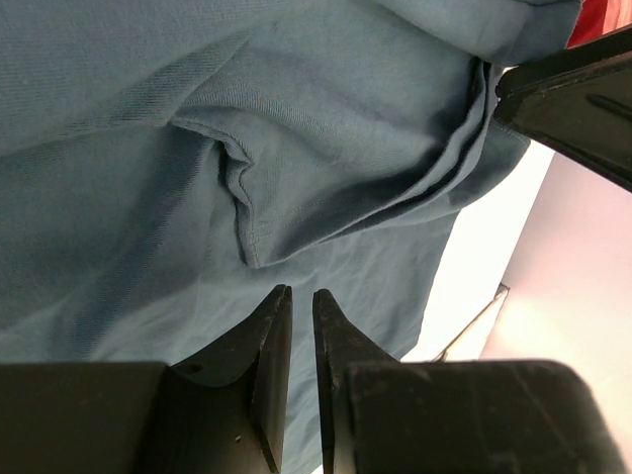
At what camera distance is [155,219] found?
128mm

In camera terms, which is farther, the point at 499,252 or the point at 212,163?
the point at 499,252

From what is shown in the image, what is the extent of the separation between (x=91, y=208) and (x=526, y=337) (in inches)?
30.38

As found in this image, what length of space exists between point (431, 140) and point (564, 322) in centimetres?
60.2

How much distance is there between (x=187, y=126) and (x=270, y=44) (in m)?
0.037

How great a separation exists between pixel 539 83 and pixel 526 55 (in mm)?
49

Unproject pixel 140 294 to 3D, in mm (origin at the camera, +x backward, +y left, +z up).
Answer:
(-135, 60, -20)

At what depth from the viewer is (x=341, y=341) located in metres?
0.087

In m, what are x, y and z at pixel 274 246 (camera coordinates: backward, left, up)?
(-0.177, 0.018, -0.004)

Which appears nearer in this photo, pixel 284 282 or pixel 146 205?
pixel 146 205

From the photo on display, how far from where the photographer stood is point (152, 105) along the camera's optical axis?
10.2 cm

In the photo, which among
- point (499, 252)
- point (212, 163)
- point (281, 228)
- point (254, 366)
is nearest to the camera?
point (254, 366)

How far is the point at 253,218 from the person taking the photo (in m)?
0.162

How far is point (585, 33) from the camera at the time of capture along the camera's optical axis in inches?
12.48

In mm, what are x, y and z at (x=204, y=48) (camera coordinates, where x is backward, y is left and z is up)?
(-96, 27, 46)

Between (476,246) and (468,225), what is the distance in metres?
0.066

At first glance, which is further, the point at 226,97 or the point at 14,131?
the point at 226,97

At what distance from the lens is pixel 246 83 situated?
116 millimetres

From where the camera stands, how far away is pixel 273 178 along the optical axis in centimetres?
15.9

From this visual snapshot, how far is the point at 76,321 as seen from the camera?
0.131m

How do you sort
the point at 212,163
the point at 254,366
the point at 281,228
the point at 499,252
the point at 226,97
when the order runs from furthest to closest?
1. the point at 499,252
2. the point at 281,228
3. the point at 212,163
4. the point at 226,97
5. the point at 254,366

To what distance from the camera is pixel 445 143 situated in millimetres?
199

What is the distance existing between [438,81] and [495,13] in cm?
3.5
